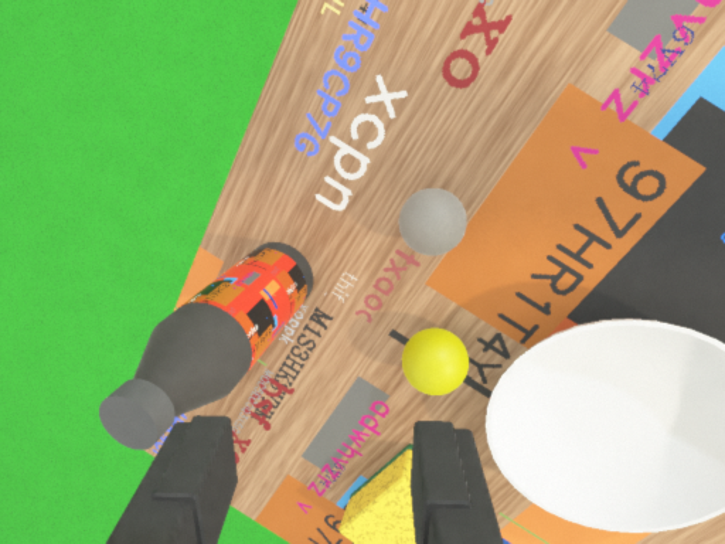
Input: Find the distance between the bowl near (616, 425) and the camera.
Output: 33.5 cm.
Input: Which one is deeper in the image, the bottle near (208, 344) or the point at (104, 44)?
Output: The point at (104, 44).
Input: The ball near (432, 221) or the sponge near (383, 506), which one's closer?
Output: The ball.
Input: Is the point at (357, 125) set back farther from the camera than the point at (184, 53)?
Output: No.
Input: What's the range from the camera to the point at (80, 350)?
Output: 164.0 cm.
